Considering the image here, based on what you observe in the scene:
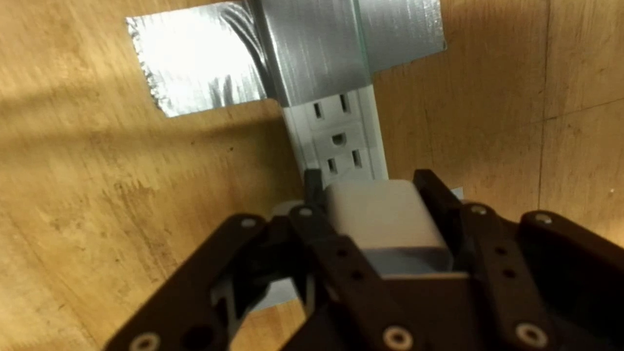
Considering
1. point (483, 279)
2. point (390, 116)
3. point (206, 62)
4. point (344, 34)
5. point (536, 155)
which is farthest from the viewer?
point (536, 155)

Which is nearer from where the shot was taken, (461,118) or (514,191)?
(461,118)

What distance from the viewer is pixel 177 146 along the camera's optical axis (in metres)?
0.193

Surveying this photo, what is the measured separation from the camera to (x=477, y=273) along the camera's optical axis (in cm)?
8.8

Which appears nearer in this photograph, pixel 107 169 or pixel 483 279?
pixel 483 279

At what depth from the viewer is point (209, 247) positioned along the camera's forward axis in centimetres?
10.4

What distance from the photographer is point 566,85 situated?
0.214 m

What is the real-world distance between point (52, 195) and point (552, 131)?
0.295 m

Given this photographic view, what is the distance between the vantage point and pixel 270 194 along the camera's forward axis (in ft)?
0.696

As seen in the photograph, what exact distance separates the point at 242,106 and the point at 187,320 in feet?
0.433

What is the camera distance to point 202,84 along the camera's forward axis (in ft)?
0.598

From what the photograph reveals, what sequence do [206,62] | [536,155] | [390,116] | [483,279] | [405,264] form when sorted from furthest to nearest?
[536,155] > [390,116] > [206,62] > [405,264] > [483,279]

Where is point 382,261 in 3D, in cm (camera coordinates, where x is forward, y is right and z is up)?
(12.9, 2.5, -3.0)

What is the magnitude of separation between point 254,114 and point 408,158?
96mm

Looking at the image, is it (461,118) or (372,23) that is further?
(461,118)

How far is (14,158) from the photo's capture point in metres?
0.183

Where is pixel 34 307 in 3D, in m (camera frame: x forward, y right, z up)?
(0.217, -0.169, -0.079)

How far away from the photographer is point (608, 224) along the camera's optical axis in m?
0.262

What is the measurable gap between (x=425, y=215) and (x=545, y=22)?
0.471 feet

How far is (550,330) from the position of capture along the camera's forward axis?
6.9 cm

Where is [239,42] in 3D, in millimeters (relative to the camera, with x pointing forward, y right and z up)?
(177, -37, 67)

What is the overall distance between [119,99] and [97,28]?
33 millimetres

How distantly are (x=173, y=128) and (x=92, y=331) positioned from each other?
148 mm
